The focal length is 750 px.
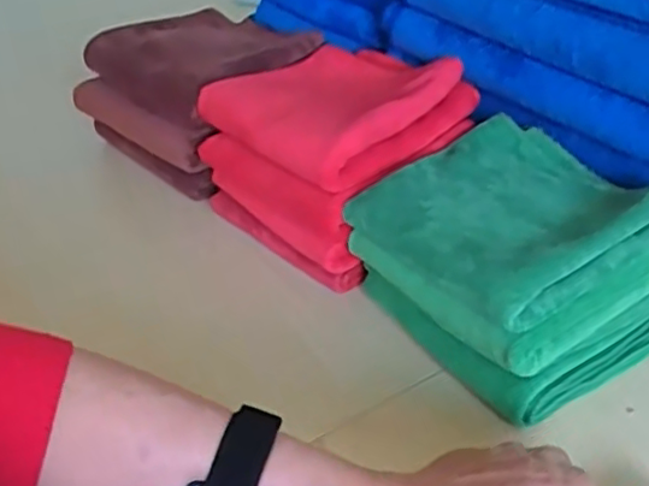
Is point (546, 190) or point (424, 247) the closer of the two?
point (424, 247)

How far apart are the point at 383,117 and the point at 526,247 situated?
16.3 centimetres

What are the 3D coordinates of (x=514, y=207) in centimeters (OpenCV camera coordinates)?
(12.4, -2.3, 49.2)

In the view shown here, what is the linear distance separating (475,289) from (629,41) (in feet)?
0.684

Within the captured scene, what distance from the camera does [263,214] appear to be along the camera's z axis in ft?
1.969

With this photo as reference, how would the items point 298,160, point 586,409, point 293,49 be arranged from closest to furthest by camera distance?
1. point 586,409
2. point 298,160
3. point 293,49

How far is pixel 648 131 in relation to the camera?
50.8 cm

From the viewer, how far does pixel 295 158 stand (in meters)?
0.531

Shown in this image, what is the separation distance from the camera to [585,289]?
0.441 meters

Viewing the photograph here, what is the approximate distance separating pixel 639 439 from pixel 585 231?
0.132 m

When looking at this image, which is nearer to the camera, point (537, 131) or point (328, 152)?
point (328, 152)

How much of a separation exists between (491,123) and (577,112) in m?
0.062

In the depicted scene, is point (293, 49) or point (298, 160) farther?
point (293, 49)

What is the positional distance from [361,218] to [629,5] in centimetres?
21.7

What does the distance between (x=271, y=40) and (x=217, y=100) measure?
13.9 centimetres

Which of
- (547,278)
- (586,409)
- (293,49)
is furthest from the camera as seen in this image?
(293,49)

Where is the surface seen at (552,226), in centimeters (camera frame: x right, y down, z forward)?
(14.3, -1.0, 47.1)

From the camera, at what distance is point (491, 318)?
1.415 ft

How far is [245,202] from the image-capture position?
624mm

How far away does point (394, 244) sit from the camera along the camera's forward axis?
0.482m

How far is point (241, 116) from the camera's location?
1.960 ft

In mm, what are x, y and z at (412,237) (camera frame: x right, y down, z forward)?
(55, -3, 468)

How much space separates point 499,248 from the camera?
1.467 feet
